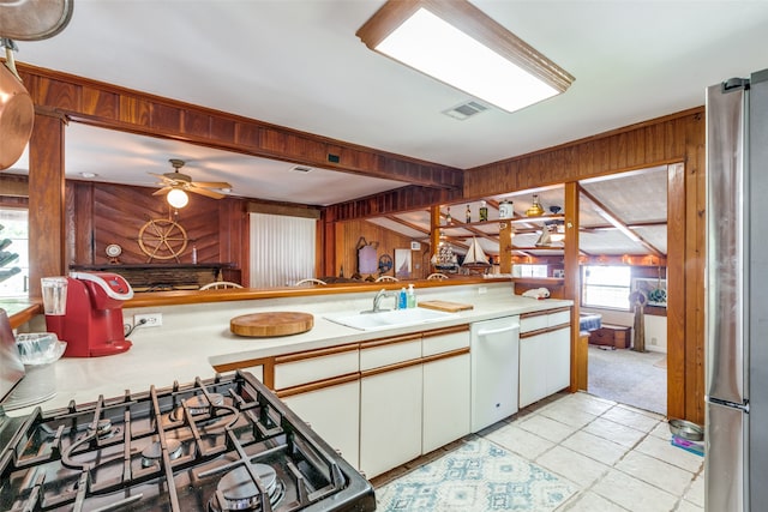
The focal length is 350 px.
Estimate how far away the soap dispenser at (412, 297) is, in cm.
268.4
